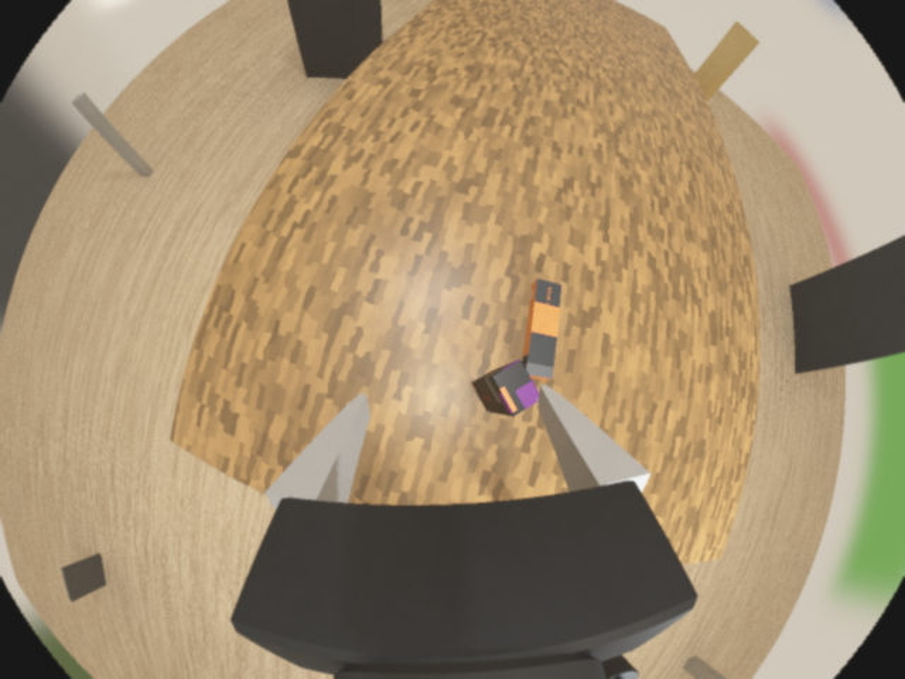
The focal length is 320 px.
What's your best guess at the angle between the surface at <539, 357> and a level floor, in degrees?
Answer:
0
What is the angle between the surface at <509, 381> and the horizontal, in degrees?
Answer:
0
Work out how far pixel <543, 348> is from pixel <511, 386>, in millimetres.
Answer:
104
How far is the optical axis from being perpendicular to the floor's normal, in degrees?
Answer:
78
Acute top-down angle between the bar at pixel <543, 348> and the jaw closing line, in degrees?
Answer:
77
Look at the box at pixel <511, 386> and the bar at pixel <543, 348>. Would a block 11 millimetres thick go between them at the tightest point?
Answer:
Yes.
